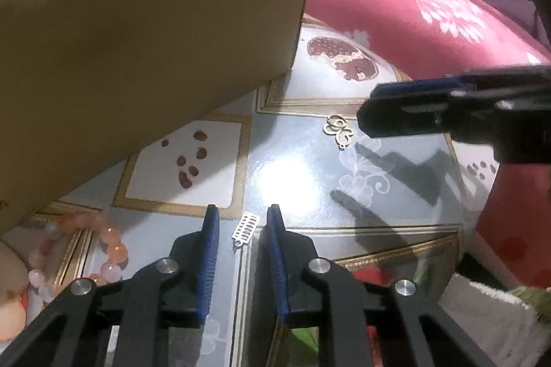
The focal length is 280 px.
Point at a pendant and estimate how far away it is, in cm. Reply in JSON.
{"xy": [245, 229], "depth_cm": 12.9}
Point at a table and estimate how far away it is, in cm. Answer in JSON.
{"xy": [287, 173], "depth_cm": 14.9}
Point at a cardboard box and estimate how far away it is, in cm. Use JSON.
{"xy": [103, 59], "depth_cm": 9.9}
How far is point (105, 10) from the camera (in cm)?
8.5
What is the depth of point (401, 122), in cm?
11.0
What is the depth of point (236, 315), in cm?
10.4
